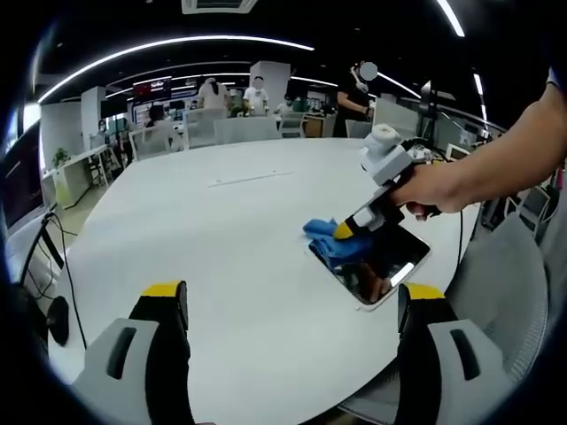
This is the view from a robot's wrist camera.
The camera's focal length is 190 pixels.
the white table at x=222, y=230 observed depth (centimetres):
38.0
lens-to-dark sign at x=155, y=88 distance (centimetres):
168.8
the surface at x=233, y=204 z distance from camera (centimetres):
47.8
